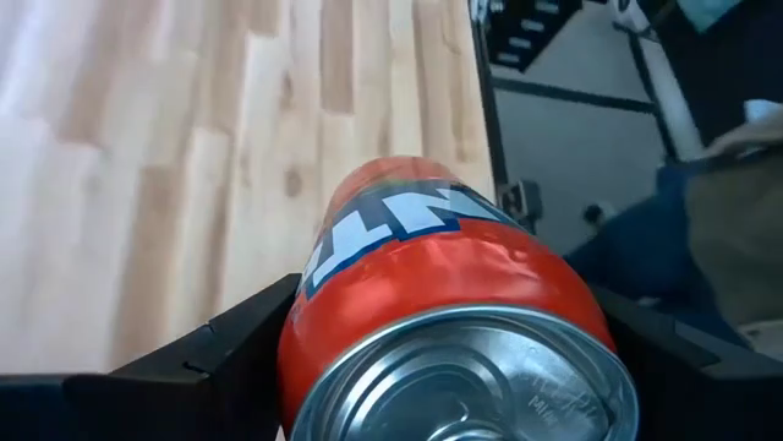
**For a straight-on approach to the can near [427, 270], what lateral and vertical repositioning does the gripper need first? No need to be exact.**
Left: 0 inches, up: 1 inch.

